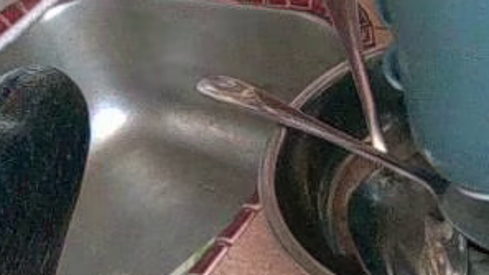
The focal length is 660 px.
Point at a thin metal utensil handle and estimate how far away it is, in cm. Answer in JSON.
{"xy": [231, 91], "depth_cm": 28.8}
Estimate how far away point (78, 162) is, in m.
0.098
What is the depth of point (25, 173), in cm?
7.8
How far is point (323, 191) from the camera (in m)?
0.266
